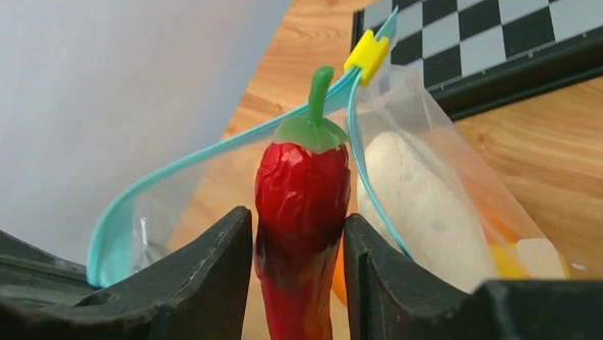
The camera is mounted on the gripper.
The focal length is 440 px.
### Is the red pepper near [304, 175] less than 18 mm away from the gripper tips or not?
nope

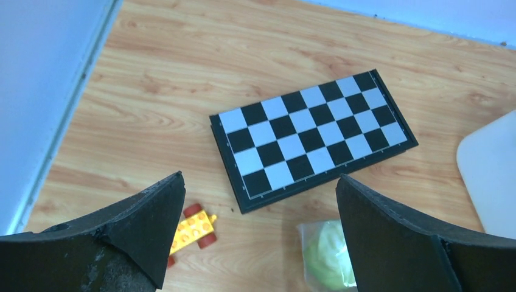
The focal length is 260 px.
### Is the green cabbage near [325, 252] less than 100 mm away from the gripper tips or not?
nope

